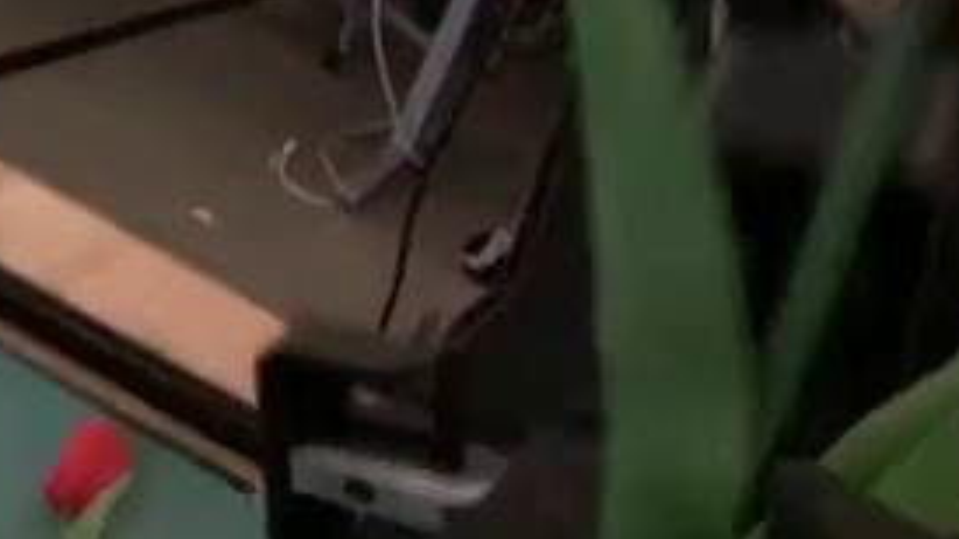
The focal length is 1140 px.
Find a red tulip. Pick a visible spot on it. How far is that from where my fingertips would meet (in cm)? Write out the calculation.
Where the fingertips would meet: at (675, 520), depth ≈ 11.0 cm
Red tulip: at (92, 456), depth ≈ 51.2 cm
Forward = object depth − fingertip depth = 51.2 − 11.0 = 40.2 cm
Right of the fingertips ≈ -22.7 cm
Down from the fingertips ≈ 4.2 cm
Distance = √(forward² + right² + down²) = √(40.2² + (-22.7)² + 4.2²) = 46.4 cm
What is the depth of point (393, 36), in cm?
319.7
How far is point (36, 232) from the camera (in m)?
0.67
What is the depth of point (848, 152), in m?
0.16
